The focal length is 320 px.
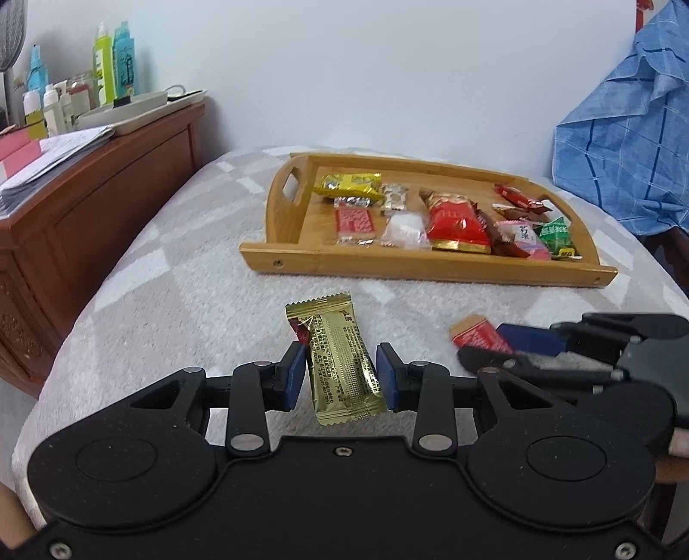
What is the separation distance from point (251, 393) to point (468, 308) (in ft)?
0.68

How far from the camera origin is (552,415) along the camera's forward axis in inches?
2.43

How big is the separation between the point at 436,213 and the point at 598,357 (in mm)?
192

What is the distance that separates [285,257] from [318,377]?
13.0 centimetres

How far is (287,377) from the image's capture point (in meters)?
0.10

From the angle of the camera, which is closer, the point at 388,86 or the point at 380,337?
the point at 380,337

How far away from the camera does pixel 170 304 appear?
0.25 m

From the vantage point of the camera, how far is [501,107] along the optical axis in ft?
1.92

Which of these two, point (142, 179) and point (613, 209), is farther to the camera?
point (613, 209)

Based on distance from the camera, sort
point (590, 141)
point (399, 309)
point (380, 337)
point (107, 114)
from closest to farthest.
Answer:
point (380, 337)
point (399, 309)
point (107, 114)
point (590, 141)

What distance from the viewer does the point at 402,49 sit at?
526 mm

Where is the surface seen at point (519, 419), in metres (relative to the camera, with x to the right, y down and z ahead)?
(0.042, 0.035, 0.063)

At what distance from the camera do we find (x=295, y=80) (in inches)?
22.52

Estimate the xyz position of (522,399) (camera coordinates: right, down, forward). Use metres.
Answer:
(0.053, 0.038, 0.079)

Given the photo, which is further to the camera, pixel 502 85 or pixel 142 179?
pixel 502 85

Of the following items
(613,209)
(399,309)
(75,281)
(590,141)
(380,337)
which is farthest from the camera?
(590,141)

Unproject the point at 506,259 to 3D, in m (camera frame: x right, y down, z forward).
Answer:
(0.142, -0.010, 0.255)

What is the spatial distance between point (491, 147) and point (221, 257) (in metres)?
0.64

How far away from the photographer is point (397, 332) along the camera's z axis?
0.23 m

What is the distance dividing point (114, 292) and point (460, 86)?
699mm

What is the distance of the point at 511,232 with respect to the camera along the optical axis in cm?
28.8

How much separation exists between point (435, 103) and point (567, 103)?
0.35 m

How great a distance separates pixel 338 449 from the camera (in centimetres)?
6.0
